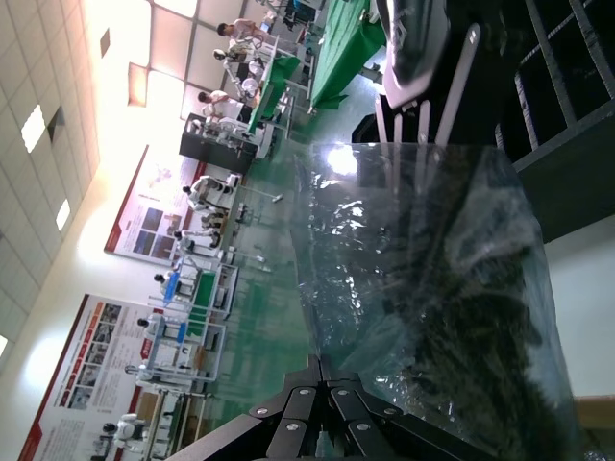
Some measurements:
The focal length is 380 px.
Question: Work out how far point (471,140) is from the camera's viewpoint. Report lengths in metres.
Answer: ~0.20 m

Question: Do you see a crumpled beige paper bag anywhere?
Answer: No

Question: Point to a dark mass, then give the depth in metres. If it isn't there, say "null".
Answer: (480,336), 0.18 m

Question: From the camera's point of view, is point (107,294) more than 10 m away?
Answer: No

